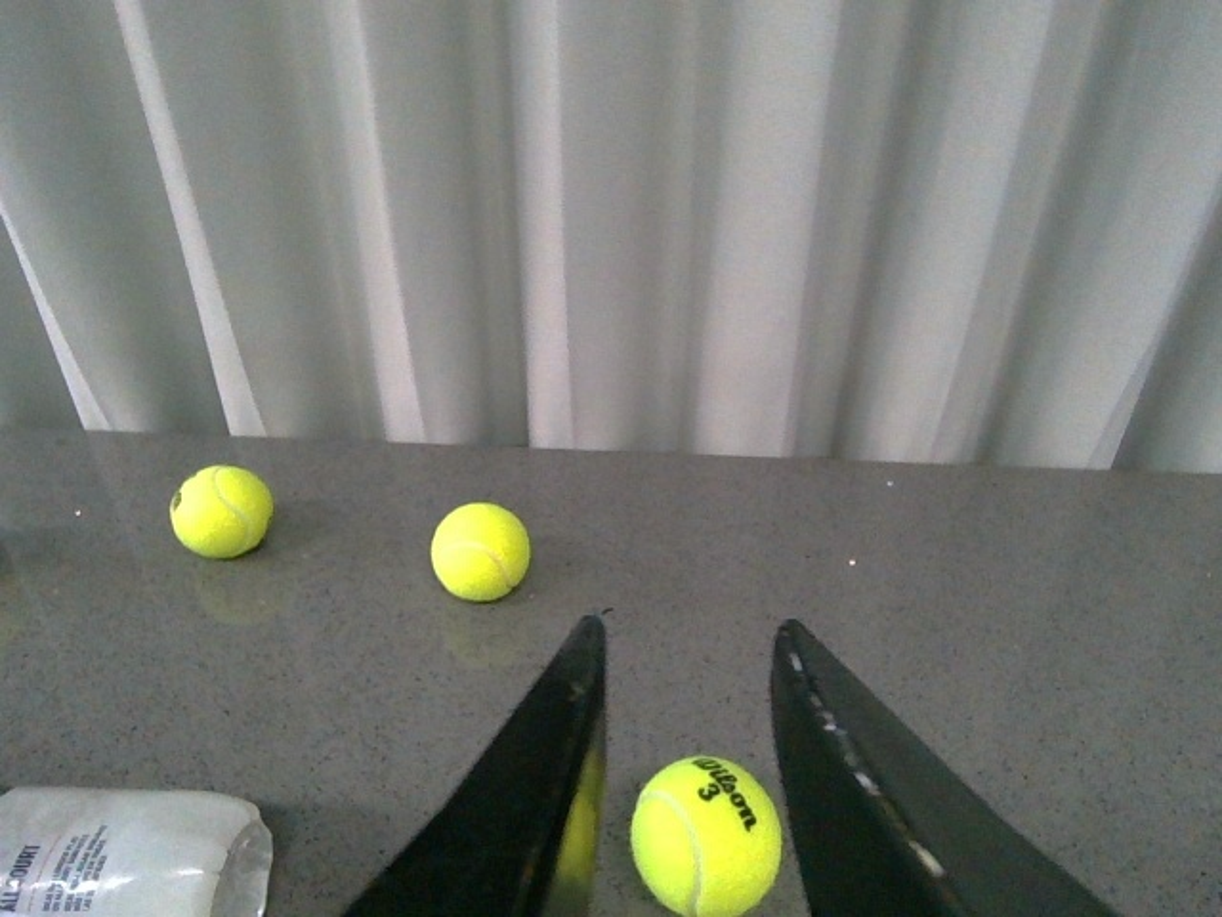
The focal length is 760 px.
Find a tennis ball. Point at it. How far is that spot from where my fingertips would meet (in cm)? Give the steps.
Where the fingertips would meet: pixel (671, 638), depth ≈ 10.0 cm
Tennis ball: pixel (482, 543), depth ≈ 50.3 cm
Ahead = object depth - fingertip depth = 50.3 - 10.0 = 40.3 cm
Right of the fingertips ≈ -9.3 cm
Down from the fingertips ≈ 2.7 cm
Distance = sqrt(ahead^2 + right^2 + down^2) = sqrt(40.3^2 + (-9.3)^2 + 2.7^2) = 41.4 cm
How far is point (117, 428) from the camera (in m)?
0.731
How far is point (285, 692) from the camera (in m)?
0.460
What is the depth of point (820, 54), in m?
0.548
